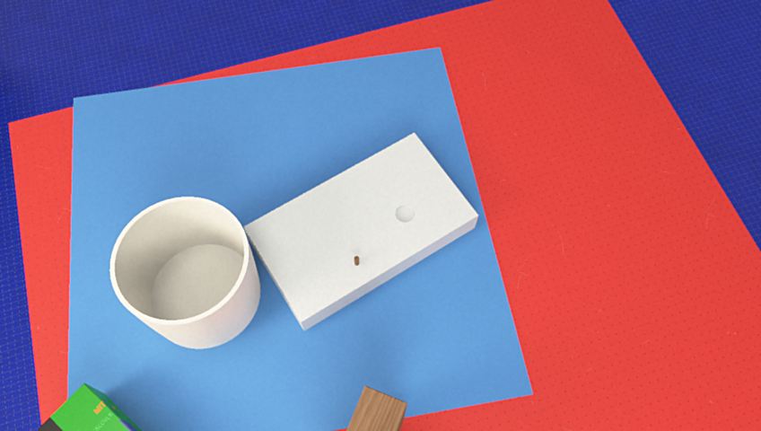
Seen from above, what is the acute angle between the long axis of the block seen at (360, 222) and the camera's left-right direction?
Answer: 33°
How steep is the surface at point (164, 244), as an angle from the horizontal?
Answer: 87°
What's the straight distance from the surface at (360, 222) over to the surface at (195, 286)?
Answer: 18.1 centimeters
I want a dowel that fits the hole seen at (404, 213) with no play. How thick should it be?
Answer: 2.0 centimeters
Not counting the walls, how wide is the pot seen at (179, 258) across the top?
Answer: 11.5 centimeters
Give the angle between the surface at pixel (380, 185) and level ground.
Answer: 0°
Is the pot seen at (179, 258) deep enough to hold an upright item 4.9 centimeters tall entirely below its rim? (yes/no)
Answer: yes
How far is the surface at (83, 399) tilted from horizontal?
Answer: 0°
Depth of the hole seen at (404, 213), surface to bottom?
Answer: 0.4 centimeters
